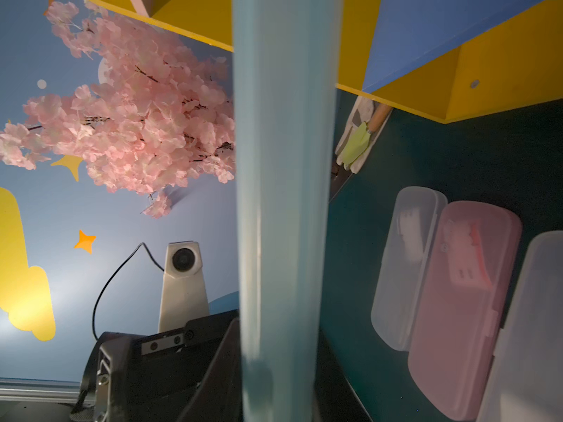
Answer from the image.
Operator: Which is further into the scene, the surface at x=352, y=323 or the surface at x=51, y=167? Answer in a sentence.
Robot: The surface at x=51, y=167 is further.
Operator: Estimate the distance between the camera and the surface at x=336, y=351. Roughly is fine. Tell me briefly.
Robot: 51 cm.
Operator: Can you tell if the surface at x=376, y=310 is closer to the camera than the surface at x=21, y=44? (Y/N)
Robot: Y
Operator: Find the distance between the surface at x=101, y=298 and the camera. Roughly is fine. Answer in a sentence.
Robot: The depth is 63 cm.
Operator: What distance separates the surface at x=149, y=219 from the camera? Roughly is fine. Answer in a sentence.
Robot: I'd say 65 cm.
